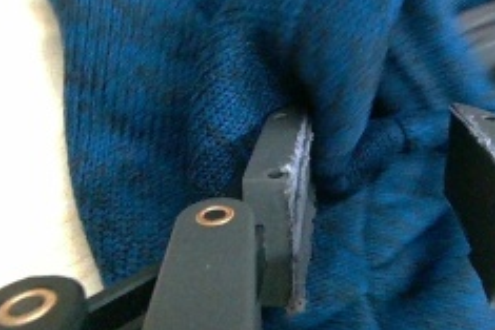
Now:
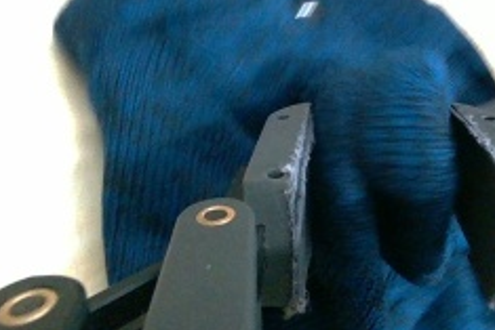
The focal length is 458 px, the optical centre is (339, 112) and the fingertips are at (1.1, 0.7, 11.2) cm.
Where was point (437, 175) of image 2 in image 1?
[477, 75]
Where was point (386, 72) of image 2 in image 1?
out of view
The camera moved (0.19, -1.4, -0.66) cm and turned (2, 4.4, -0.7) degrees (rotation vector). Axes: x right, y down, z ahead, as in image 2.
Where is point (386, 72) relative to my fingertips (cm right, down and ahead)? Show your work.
Match in image 1: out of view, so can't triangulate
Depth: about 10.0 cm
Right of the camera = (x - centre x) * depth / focal length = (386 - 339) * 10.0 / 458 = 1.0 cm
Down from the camera = (y - centre y) * depth / focal length = (72 - 112) * 10.0 / 458 = -0.9 cm
From the fingertips = (right, down, depth) - fingertips = (1.0, -0.9, 10.0) - (1.1, 0.7, 11.2) = (-0.1, -1.6, -1.2) cm
Would the fingertips close on that exact spot? no
